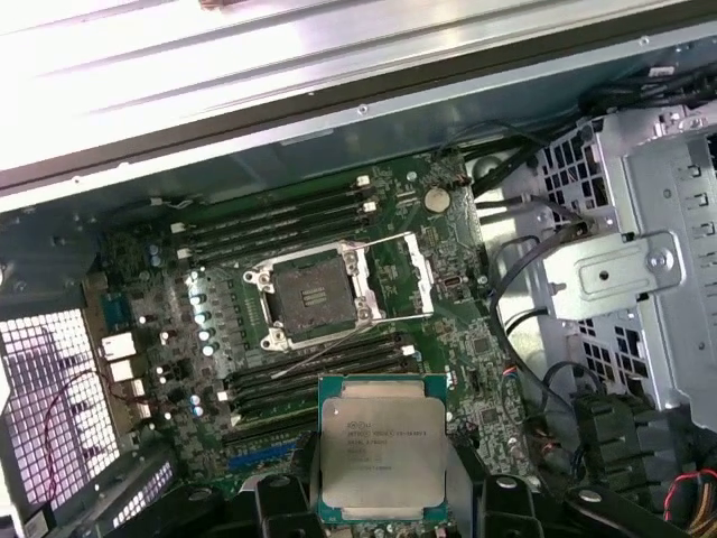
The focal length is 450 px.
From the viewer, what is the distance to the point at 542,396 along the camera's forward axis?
14.20 inches

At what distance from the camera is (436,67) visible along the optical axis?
20.6cm

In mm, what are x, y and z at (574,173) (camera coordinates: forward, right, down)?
(320, 157, -74)

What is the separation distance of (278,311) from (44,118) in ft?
0.839

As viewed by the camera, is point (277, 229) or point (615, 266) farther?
point (277, 229)

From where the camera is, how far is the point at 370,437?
15.3 cm

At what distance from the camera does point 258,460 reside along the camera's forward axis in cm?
35.9

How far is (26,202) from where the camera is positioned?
0.677ft

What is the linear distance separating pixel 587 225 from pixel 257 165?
0.226 metres

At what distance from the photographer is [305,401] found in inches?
14.16

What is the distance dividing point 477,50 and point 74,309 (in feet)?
1.012

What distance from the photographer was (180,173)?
10.28 inches

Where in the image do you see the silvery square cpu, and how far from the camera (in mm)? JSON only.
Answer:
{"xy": [382, 447], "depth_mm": 152}

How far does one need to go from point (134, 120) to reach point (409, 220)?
0.245 metres

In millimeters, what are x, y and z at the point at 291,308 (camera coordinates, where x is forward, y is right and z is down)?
(358, -52, 27)

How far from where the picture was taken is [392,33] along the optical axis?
375 mm

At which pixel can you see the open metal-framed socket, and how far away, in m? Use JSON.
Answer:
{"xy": [312, 298], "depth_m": 0.357}

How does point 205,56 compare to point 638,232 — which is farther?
point 205,56
